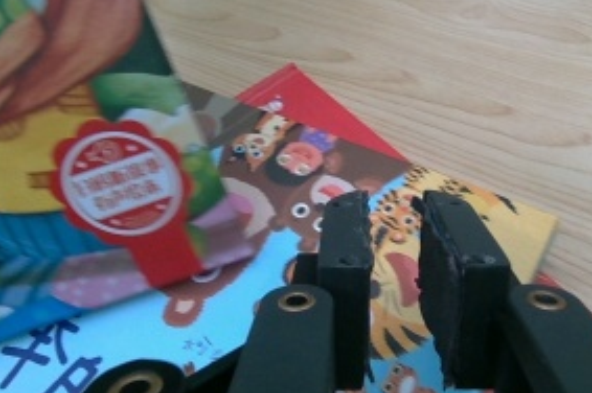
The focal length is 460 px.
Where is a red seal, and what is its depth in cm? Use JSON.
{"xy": [122, 187], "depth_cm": 13.0}
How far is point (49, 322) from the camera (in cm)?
13.9
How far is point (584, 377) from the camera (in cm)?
5.3
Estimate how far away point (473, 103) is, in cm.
19.8
